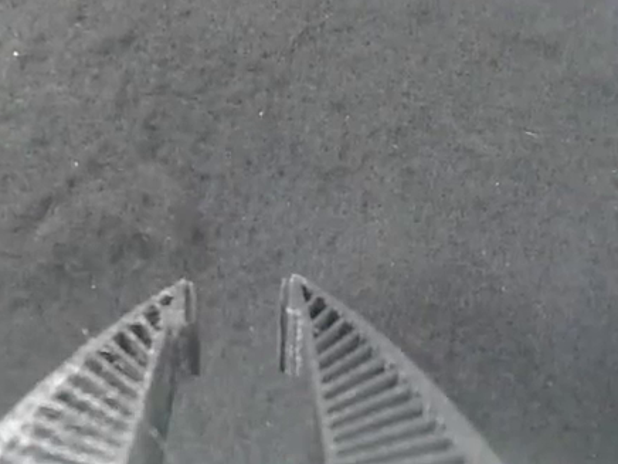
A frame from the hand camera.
the spot at (373, 365) z-depth = 106 millimeters
depth at the spot at (567, 275) = 186 millimeters
3D dist the spot at (131, 90) to the spot at (567, 275) = 141 millimeters
viewer distance to the spot at (610, 349) = 180 millimeters
the spot at (610, 349) distance from the spot at (396, 433) = 110 millimeters
deeper of the spot at (396, 433) and the spot at (459, 54) = the spot at (459, 54)
